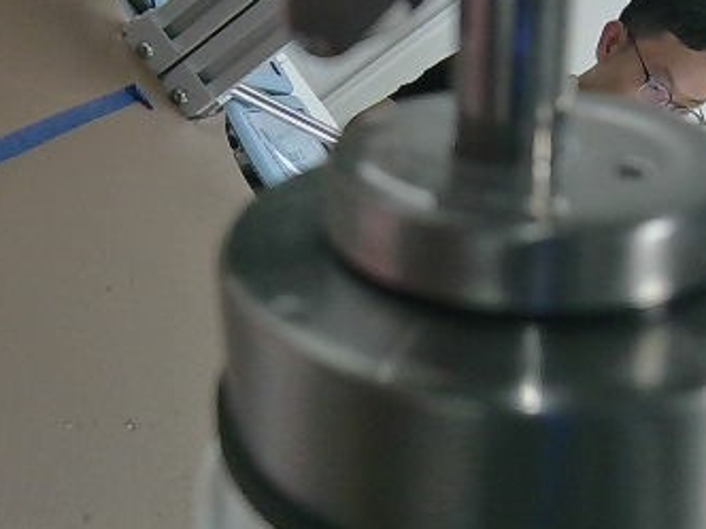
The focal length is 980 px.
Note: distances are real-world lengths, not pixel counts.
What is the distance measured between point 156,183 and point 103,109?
4.7cm

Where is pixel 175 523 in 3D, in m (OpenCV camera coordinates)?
(-0.068, 0.100, 0.380)

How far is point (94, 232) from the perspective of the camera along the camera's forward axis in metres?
0.453

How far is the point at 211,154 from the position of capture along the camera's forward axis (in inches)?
24.20

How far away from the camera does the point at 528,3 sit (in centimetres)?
22.7

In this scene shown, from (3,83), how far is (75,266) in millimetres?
100

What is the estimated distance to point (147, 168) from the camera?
1.750 feet

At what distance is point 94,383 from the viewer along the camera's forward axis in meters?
0.389

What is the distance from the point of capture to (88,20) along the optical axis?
57.8cm

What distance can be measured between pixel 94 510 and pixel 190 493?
0.192 feet

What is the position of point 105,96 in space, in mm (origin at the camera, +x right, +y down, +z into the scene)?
(-134, -91, 541)

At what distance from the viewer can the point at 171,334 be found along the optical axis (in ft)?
1.503

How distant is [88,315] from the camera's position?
41.3cm

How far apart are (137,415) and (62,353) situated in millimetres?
40

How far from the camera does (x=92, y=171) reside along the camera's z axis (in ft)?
1.589

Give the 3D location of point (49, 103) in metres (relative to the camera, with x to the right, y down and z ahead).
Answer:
(-0.147, -0.078, 0.487)
